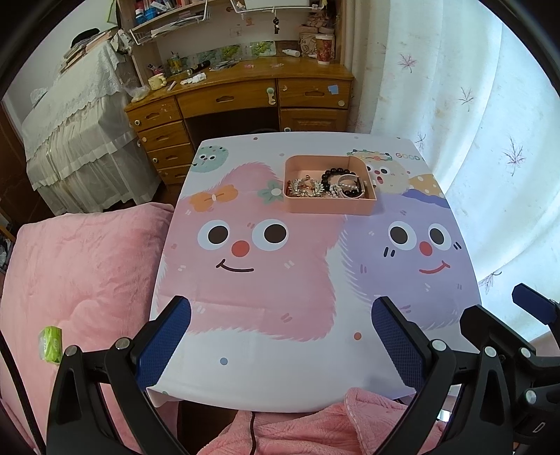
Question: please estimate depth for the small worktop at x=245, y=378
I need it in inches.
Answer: About 11.0 in from the camera.

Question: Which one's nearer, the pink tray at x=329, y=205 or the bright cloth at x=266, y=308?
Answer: It's the bright cloth.

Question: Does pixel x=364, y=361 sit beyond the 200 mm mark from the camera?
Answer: Yep

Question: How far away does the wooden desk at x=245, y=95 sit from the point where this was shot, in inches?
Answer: Around 32.8 in.

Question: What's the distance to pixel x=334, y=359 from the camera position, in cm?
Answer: Roughly 28.7 cm.

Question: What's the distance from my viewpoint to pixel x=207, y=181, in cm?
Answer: The camera is 49.9 cm from pixel x=207, y=181.

